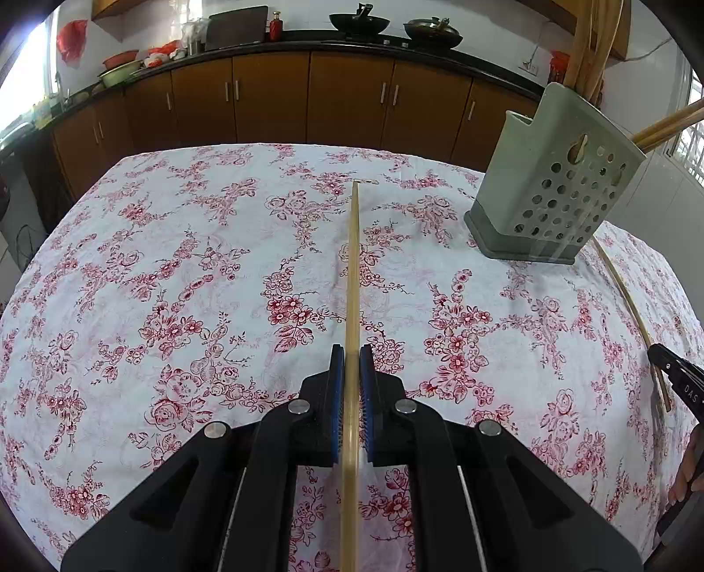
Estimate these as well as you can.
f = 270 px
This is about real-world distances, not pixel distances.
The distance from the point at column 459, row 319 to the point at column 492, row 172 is 12.0 centimeters.
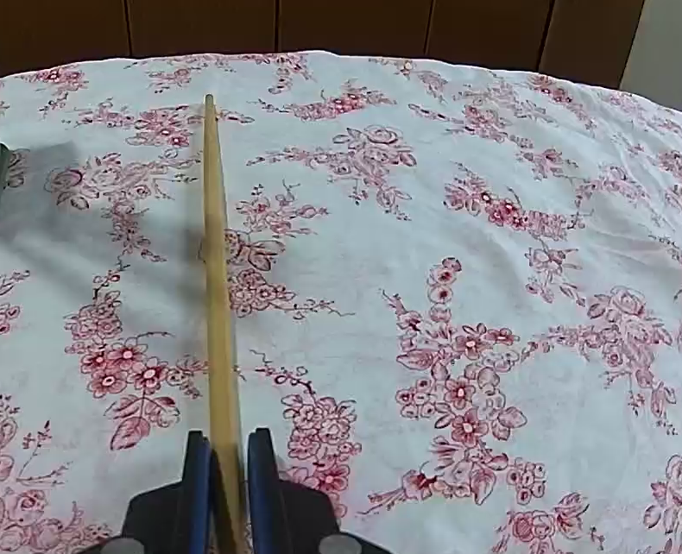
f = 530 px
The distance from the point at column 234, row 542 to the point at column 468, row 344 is 9.6 centimeters.
